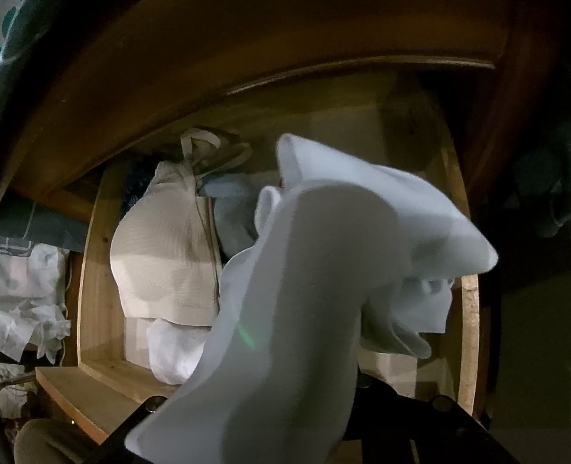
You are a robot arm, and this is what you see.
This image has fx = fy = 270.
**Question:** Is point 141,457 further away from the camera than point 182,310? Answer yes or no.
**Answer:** No

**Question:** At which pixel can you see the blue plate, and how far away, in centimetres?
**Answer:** No blue plate visible

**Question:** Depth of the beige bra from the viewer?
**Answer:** 21.0 centimetres

